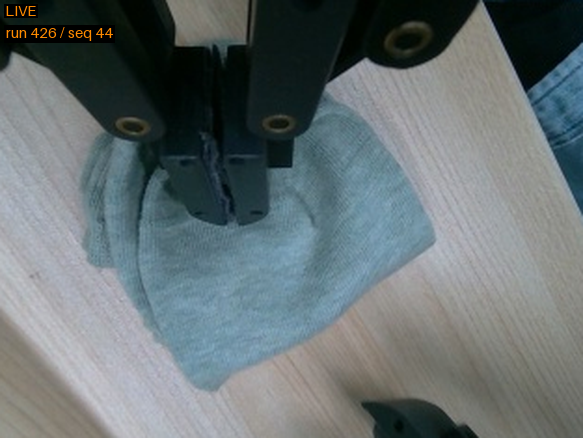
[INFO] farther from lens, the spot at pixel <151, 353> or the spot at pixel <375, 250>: spot at pixel <151, 353>
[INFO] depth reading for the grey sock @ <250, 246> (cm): 9.6
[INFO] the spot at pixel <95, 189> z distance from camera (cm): 10.0
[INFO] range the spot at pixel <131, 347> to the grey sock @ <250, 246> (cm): 6.3
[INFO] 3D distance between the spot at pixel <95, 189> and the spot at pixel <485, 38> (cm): 12.1
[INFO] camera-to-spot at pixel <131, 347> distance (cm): 12.7
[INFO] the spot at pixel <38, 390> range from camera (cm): 12.4
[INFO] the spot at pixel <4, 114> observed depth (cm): 10.9
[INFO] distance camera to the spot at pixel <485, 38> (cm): 12.6
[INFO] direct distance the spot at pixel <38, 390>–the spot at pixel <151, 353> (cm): 3.8
